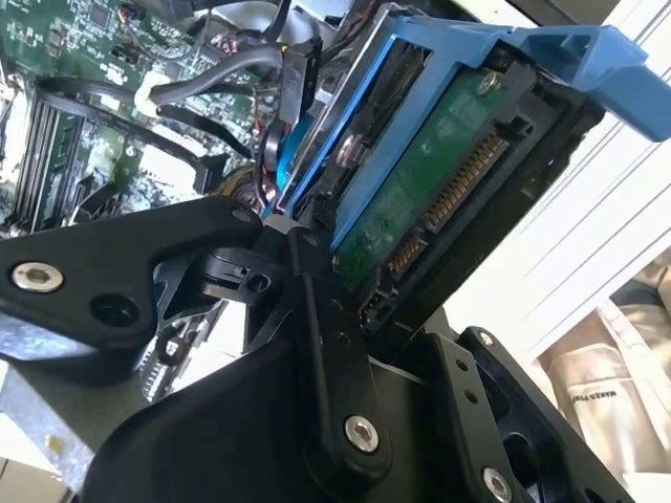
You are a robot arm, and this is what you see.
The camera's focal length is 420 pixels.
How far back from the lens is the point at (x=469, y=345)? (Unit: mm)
Approximately 114 mm.
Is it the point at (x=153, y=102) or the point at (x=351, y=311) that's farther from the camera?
The more distant is the point at (x=153, y=102).
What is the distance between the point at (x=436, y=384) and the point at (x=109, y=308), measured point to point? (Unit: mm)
roughly 65 mm
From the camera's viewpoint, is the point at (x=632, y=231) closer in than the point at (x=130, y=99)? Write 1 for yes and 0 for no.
0
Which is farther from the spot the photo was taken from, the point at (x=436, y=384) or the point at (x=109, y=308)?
The more distant is the point at (x=436, y=384).
